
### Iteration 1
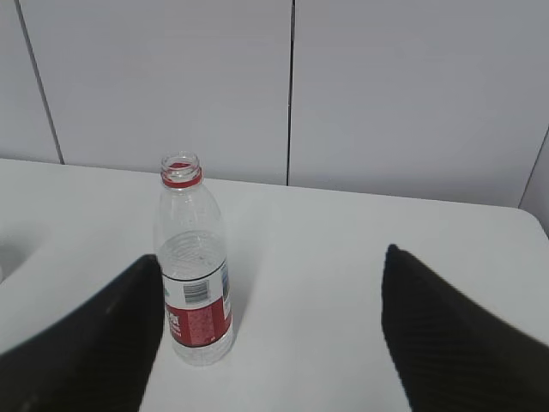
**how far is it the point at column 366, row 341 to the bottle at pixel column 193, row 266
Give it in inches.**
8.6 in.

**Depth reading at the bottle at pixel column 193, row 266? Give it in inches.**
13.9 in.

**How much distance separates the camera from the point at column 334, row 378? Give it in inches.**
16.5 in.


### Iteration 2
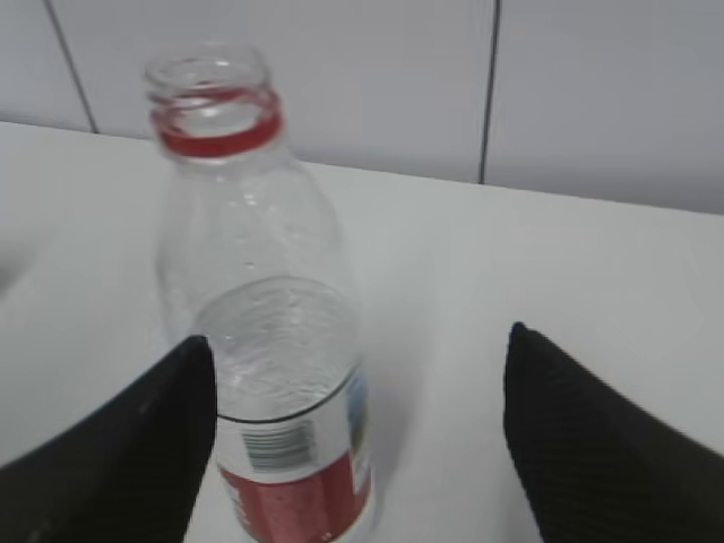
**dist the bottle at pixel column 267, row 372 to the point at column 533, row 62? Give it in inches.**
14.3 in.

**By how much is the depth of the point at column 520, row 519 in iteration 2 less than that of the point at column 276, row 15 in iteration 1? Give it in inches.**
12.2 in.


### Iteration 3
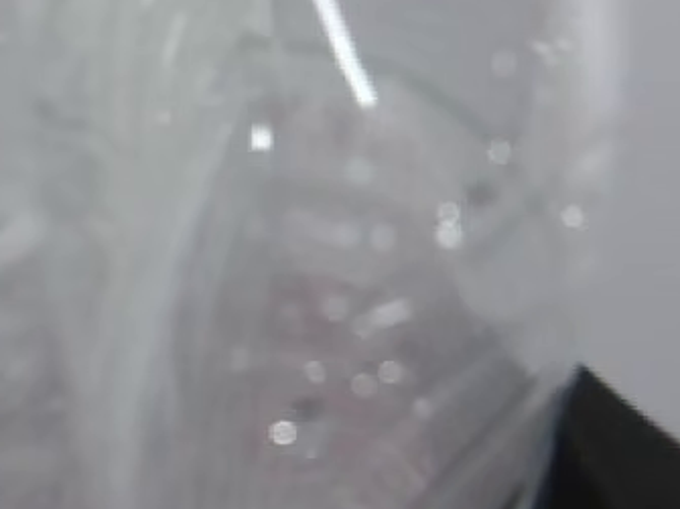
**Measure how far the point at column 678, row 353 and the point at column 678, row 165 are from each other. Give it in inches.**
2.7 in.

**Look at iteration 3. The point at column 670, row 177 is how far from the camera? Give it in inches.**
14.0 in.

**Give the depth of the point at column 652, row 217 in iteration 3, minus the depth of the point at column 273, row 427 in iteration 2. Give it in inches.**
7.3 in.


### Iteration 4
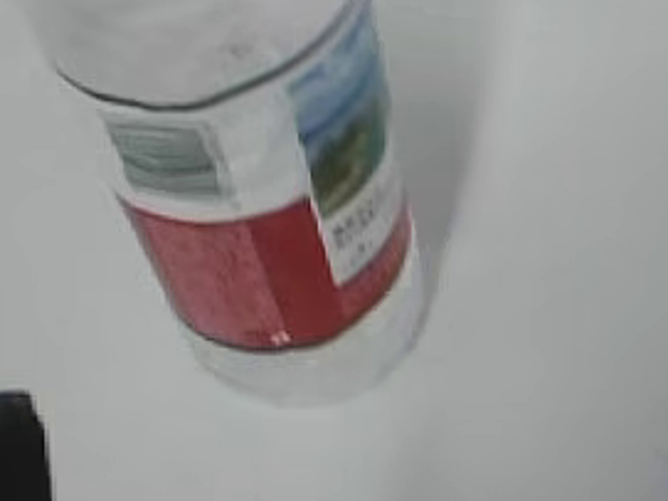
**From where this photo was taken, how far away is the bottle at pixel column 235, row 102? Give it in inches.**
8.2 in.

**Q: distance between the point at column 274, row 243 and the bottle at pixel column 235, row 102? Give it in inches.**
1.6 in.

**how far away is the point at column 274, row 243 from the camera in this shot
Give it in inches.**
9.4 in.

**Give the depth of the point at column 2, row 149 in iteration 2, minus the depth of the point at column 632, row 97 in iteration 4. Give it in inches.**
9.2 in.

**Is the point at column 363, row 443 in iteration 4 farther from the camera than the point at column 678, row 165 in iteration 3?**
No.

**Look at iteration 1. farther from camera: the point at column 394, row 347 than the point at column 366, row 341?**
No.

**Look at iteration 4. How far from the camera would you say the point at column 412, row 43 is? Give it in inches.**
14.9 in.

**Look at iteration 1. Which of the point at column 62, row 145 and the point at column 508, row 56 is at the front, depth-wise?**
The point at column 508, row 56.

